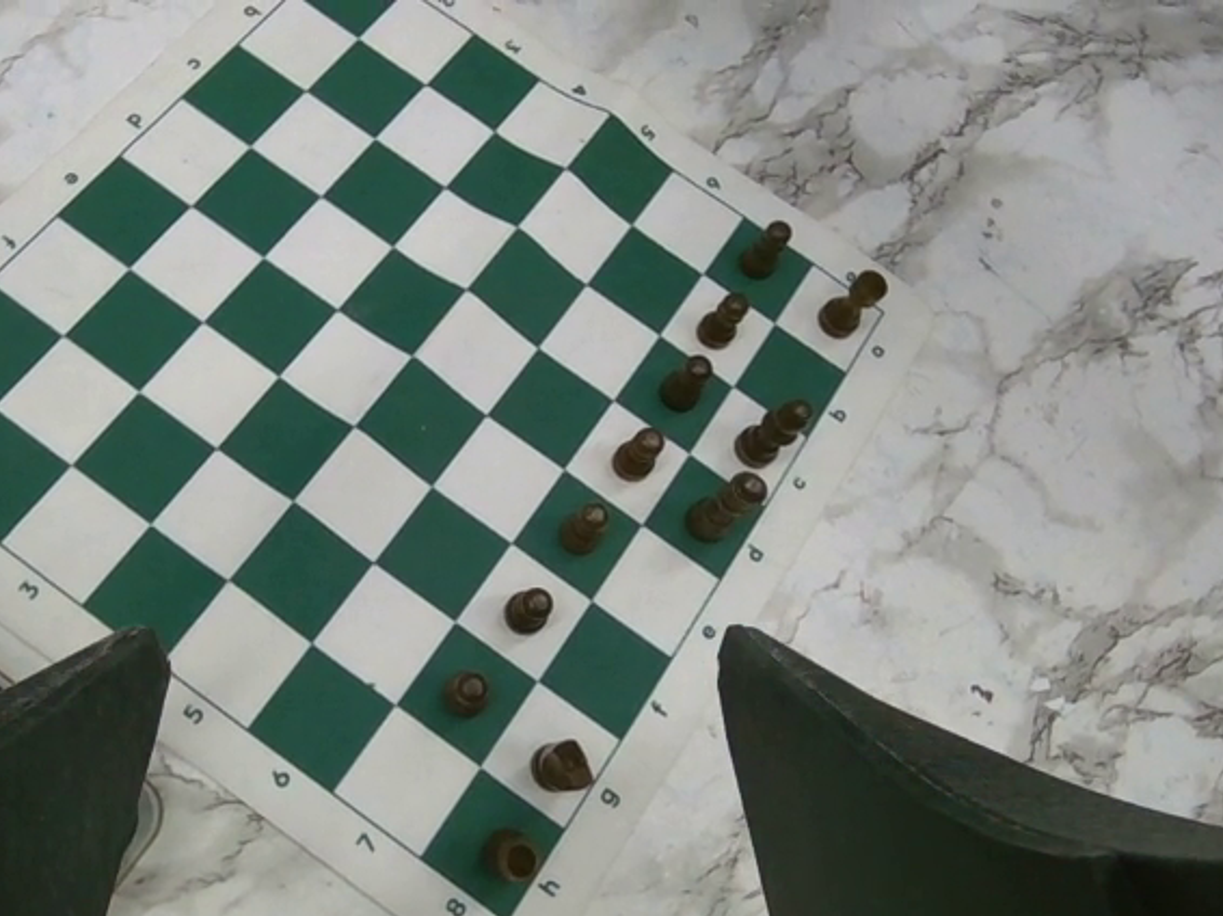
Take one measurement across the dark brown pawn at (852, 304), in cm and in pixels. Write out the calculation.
Physical size ~ 3.2 cm
Edge pixels: (825, 332), (880, 277)
Size in pixels = sqrt((880 - 825)**2 + (332 - 277)**2) = 78 px
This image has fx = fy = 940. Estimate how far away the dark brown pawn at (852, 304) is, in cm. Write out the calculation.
Depth = focal length * physical size / size in pixels = 940 * 3.2 / 78 = 38.6 cm
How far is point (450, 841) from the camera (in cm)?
32.3
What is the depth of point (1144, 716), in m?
0.372
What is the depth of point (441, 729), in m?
0.333
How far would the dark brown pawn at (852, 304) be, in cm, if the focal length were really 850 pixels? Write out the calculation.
Depth = focal length * physical size / size in pixels = 850 * 3.2 / 78 = 34.9 cm
